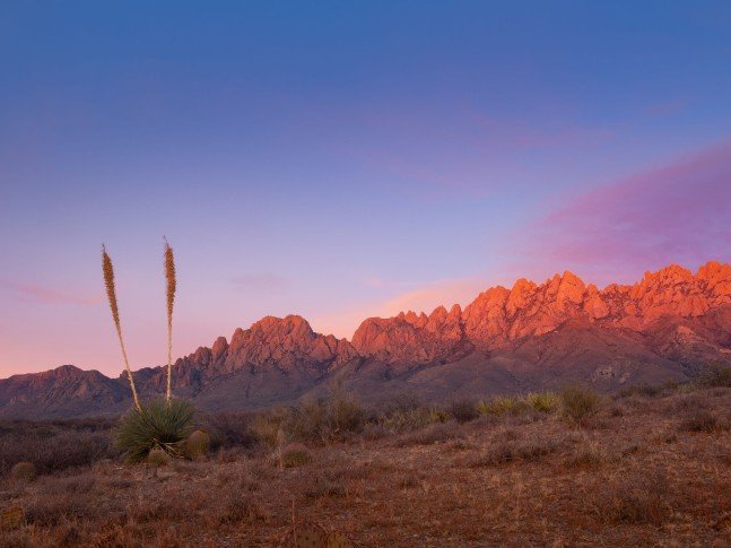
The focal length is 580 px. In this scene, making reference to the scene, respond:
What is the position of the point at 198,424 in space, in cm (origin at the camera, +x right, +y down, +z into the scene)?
(-659, 594, 2279)

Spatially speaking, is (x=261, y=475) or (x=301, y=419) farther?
(x=301, y=419)

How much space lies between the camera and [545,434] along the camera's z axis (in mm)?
14940

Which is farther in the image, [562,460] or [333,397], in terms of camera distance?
[333,397]

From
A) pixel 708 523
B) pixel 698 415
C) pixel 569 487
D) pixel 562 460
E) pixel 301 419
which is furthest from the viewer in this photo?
pixel 301 419

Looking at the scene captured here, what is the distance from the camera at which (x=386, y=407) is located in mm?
28299

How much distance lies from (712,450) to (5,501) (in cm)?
1347

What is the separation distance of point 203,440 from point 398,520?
1114 centimetres

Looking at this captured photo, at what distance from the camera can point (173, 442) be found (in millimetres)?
17326

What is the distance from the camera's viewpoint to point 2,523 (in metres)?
8.60

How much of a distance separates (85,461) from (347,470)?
9.86 metres

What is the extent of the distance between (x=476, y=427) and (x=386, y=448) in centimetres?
373

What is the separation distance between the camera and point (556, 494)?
9137 mm

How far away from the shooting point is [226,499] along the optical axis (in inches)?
376

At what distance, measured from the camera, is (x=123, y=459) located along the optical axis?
16.8 meters

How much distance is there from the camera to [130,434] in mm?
16760

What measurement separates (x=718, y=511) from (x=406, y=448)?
9.46 metres

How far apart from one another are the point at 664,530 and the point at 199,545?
5866 millimetres

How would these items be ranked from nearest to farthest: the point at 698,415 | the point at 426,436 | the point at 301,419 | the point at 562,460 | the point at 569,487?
the point at 569,487 < the point at 562,460 < the point at 698,415 < the point at 426,436 < the point at 301,419

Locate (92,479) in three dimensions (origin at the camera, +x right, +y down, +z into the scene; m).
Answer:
(-5.77, 4.35, 12.23)

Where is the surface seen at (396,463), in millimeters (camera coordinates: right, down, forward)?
(710, 4415, 13373)

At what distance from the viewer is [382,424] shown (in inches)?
890

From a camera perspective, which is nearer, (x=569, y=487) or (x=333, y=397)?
(x=569, y=487)
